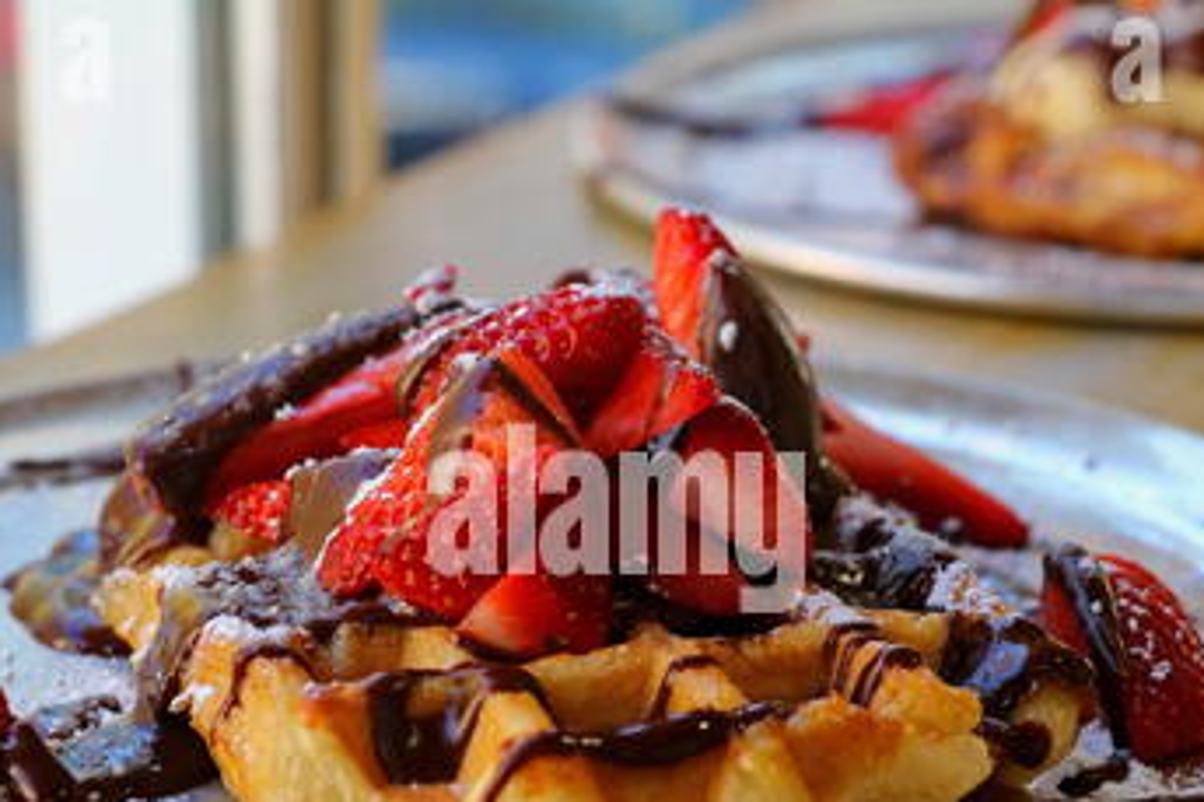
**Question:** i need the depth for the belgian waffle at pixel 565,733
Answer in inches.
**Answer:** The camera sees the belgian waffle at pixel 565,733 at a depth of 19.3 inches.

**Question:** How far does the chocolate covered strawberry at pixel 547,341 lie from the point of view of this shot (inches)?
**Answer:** The distance between the lens and the chocolate covered strawberry at pixel 547,341 is 20.6 inches.

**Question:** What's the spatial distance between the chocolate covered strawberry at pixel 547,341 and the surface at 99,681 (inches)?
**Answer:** The surface at 99,681 lies at a distance from the chocolate covered strawberry at pixel 547,341 of about 3.4 inches.

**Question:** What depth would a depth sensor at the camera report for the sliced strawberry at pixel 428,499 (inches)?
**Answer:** In this image, the depth of the sliced strawberry at pixel 428,499 is roughly 20.0 inches.

